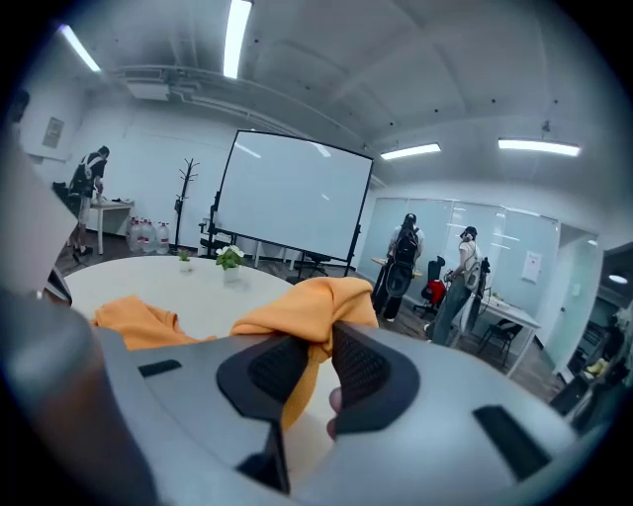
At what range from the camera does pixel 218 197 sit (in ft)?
3.529

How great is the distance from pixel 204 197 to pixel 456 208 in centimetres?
486.3

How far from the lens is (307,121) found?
269.3 centimetres

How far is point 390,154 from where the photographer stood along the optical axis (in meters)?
2.455

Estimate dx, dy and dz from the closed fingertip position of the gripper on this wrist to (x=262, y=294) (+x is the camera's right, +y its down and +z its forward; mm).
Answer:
(-229, 121, 454)

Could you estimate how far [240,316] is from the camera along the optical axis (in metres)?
0.390

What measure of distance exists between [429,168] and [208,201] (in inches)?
188.19

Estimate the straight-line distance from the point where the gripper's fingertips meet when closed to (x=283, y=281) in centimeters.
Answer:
66.6

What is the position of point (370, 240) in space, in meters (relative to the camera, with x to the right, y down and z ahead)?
(1.386, -0.283, 4.129)

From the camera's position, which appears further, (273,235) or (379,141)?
(379,141)

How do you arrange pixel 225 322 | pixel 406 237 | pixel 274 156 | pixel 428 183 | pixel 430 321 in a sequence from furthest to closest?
pixel 428 183
pixel 430 321
pixel 406 237
pixel 274 156
pixel 225 322

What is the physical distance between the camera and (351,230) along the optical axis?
118.4 cm

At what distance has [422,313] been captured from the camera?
2.431 metres

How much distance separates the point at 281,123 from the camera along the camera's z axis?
85.59 inches

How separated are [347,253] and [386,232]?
9.562 ft

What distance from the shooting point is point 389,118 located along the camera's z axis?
7.615 feet

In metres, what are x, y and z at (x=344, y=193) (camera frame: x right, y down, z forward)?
(0.181, -0.453, 1.127)

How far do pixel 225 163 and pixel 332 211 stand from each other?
2667mm

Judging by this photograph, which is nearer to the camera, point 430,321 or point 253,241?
point 430,321

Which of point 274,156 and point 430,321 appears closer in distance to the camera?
point 274,156

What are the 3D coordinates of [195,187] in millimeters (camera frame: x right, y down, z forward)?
(-2335, -1173, 2151)

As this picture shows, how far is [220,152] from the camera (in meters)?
2.231

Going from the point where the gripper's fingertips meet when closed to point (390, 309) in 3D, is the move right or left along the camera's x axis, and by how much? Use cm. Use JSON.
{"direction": "right", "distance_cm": 100.4}

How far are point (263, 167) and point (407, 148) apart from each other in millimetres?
2469

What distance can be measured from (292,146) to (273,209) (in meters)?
0.527

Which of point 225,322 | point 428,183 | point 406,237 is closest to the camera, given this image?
point 225,322

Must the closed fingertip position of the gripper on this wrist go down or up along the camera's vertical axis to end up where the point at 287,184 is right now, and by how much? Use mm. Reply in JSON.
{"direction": "up", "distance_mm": 572}
